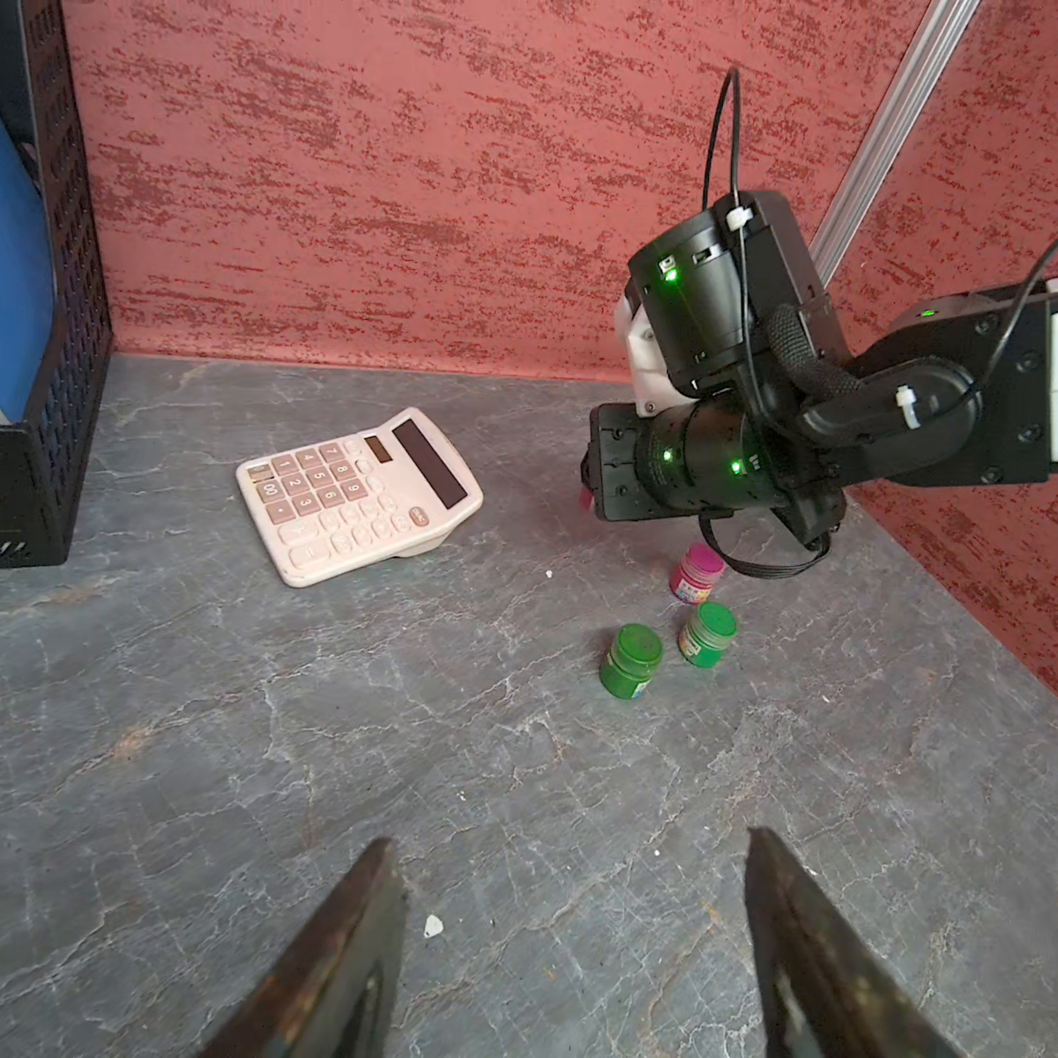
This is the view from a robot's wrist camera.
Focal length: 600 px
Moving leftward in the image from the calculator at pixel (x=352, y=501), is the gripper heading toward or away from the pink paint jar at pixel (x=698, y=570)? Away from.
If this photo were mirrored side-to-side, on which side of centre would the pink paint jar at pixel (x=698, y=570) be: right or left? Left.
